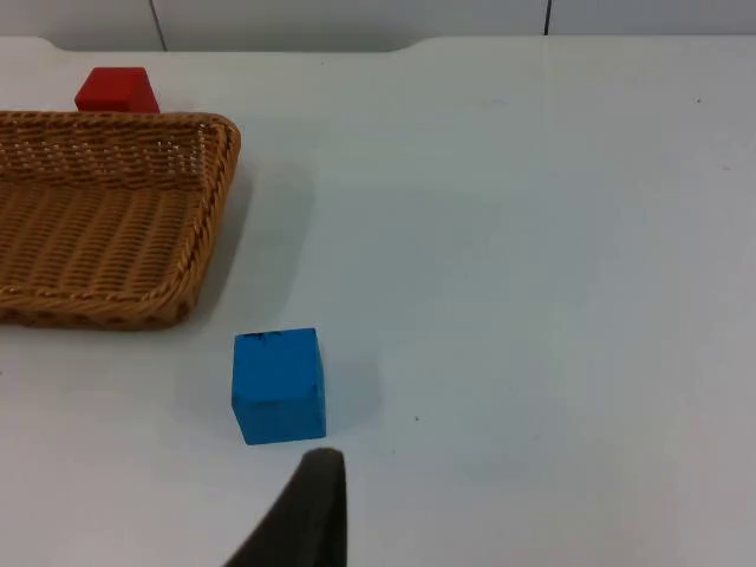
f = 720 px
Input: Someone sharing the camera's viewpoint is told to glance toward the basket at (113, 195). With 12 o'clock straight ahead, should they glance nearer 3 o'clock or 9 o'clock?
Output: 9 o'clock
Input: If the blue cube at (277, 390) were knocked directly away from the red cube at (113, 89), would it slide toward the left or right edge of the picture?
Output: right
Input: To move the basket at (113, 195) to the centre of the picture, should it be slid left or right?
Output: right
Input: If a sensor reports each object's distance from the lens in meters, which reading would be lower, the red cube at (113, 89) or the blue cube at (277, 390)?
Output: the blue cube
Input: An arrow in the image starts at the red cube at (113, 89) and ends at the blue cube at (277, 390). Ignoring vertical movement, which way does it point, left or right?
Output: right
